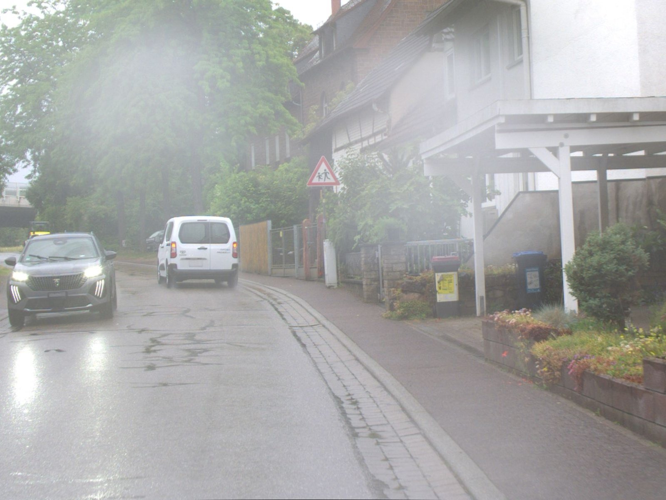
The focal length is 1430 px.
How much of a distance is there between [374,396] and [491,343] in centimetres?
450

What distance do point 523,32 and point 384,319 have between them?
26.8ft

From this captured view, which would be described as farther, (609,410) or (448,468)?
(609,410)

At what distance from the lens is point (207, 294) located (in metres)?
30.6

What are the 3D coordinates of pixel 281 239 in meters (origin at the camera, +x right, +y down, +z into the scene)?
(-1.56, -0.32, 43.21)

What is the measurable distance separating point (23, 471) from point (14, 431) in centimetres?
183

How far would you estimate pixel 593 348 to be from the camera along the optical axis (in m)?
12.3

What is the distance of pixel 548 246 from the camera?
22614 mm

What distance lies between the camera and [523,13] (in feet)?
91.3

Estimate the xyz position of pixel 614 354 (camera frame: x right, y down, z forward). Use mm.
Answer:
(2395, 887, 12190)

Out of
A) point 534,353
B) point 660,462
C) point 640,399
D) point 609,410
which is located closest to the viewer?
point 660,462

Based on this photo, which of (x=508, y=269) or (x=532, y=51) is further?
(x=532, y=51)

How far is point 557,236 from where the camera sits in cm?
2264

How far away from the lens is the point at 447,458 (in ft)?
30.6

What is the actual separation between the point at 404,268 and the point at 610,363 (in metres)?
11.7

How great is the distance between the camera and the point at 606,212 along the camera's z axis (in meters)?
22.6

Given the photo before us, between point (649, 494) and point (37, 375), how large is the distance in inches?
347

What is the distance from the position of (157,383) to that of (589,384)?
15.2 ft

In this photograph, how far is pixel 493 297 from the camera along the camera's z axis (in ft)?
69.6

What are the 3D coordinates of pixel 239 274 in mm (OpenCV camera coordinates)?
(-2280, 591, 34884)

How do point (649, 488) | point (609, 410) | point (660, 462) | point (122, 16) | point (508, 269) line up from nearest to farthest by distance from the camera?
point (649, 488), point (660, 462), point (609, 410), point (508, 269), point (122, 16)

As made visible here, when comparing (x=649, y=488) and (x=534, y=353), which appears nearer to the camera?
(x=649, y=488)

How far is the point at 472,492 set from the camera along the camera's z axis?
8.14 meters
